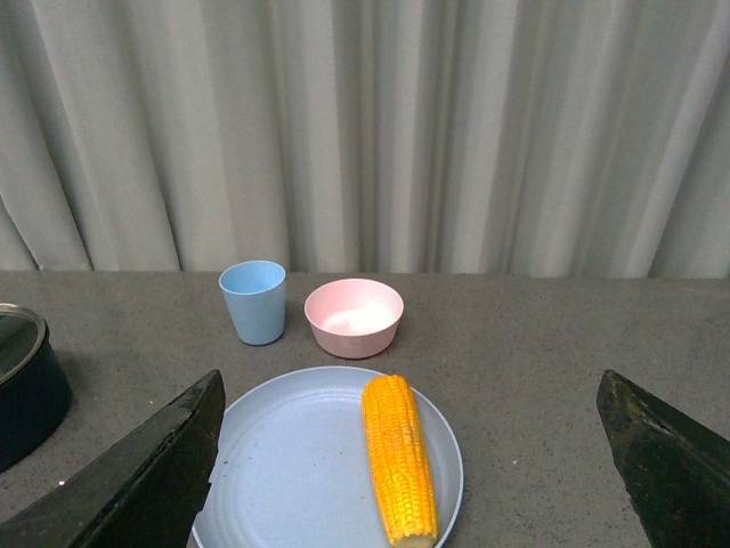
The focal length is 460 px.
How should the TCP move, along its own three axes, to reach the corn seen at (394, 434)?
Right by 15 mm; down by 224 mm; forward by 181 mm
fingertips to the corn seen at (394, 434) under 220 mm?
No
